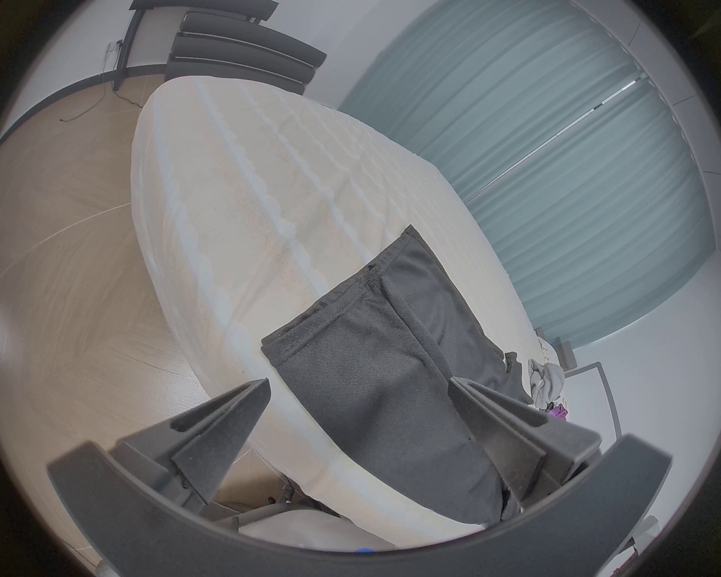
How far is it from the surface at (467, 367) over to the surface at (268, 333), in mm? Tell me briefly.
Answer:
About 259 mm apart.
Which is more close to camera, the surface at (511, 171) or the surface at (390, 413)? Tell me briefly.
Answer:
The surface at (390, 413) sits closer.
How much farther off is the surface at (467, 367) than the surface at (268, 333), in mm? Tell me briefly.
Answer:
Approximately 122 mm.
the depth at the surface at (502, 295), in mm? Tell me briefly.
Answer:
It's 642 mm away.
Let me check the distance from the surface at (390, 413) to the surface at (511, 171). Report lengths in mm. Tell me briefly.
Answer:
approx 1727 mm
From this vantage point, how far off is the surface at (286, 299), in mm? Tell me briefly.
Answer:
It's roughly 138 mm from the lens.
